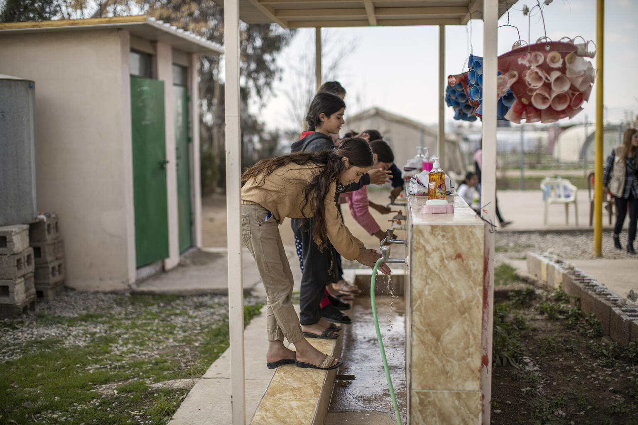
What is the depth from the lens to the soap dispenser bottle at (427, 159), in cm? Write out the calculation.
Edges: (428, 148), (427, 171)
Physical span across the line of sight ≈ 19.0 cm
Span in pixels = √((428 - 427)² + (171 - 148)²) = 23 px
Focal length ≈ 560 px
Depth = focal length · physical span / span in pixels = 560 · 19.0 / 23 = 462.6 cm
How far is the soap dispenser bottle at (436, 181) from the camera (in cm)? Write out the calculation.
Edges: (437, 157), (437, 199)
Physical span across the line of sight ≈ 25.5 cm
Span in pixels = 199 - 157 = 42 px
Depth = focal length · physical span / span in pixels = 560 · 25.5 / 42 = 340.0 cm
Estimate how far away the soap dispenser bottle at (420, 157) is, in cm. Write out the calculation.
Edges: (423, 147), (422, 170)
Physical span across the line of sight ≈ 20.1 cm
Span in pixels = √((423 - 422)² + (170 - 147)²) = 23 px
Depth = focal length · physical span / span in pixels = 560 · 20.1 / 23 = 489.4 cm
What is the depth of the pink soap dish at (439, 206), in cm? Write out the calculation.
Edges: (422, 206), (453, 206)
Physical span across the line of sight ≈ 14.8 cm
Span in pixels = 453 - 422 = 31 px
Depth = focal length · physical span / span in pixels = 560 · 14.8 / 31 = 267.4 cm
